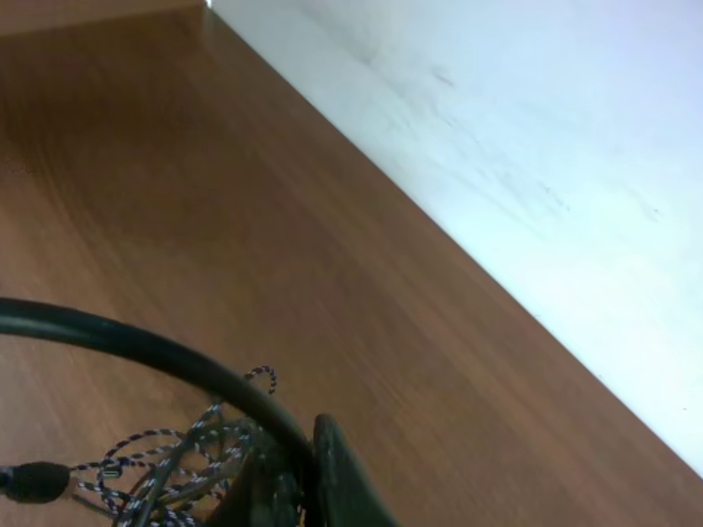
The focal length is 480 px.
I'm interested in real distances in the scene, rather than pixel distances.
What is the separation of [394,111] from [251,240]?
0.896 feet

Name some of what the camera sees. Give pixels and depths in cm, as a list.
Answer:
- white wall (576,191): 53.3 cm

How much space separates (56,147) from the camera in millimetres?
577

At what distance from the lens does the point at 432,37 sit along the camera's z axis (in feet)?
1.898

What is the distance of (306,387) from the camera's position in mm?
488

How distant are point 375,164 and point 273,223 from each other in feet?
0.688

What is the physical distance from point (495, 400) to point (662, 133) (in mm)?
309

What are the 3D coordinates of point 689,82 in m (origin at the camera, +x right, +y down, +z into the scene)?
(0.283, -0.153, 0.426)

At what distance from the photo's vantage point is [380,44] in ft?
2.095

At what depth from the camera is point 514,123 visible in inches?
21.64

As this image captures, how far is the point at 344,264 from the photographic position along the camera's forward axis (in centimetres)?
59.9

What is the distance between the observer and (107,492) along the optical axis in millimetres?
375

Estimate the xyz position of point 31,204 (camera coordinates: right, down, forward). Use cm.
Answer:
(-37.2, -6.9, 51.8)

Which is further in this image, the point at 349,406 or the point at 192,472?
the point at 349,406

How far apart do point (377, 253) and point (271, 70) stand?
15.80 inches

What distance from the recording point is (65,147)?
581mm

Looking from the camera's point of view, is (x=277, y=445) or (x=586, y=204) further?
(x=586, y=204)

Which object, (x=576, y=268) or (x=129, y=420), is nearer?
(x=129, y=420)
